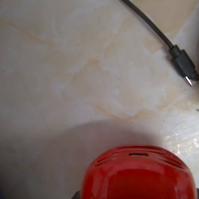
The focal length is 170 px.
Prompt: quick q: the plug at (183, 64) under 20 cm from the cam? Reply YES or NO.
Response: YES.

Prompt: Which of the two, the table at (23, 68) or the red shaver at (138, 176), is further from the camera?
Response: table

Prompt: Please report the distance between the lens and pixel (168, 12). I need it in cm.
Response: 9.3

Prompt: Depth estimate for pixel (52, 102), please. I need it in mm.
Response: 99

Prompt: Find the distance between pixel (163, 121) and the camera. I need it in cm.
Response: 9.6

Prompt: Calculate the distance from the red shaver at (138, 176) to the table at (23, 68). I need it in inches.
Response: 3.1

